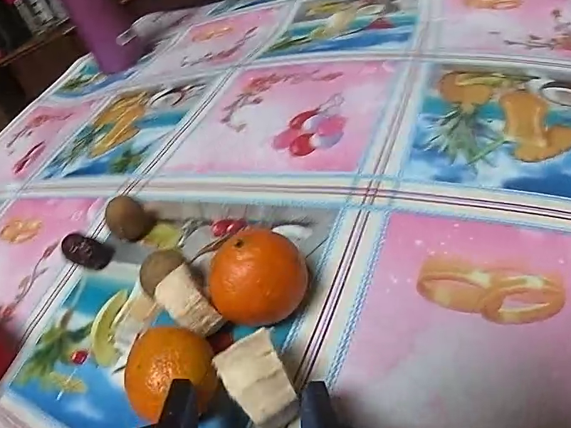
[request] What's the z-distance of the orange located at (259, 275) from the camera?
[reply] 14 centimeters
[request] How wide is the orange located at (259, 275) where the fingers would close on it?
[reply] 3 centimeters
